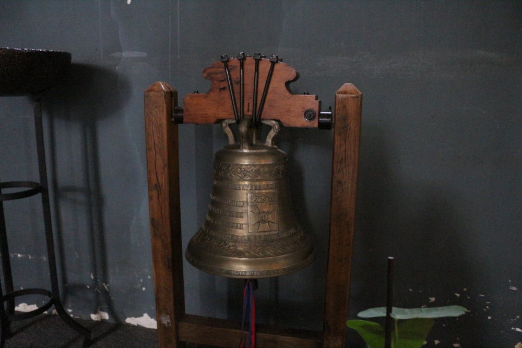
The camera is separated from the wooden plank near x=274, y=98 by 1.33 metres.
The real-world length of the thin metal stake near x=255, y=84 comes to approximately 0.16 metres.
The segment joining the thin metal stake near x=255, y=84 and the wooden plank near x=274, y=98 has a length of 0.05 metres.
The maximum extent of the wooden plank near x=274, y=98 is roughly 0.29 metres.
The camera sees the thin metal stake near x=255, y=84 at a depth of 1.33 metres.
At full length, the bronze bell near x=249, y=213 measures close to 0.36 metres.
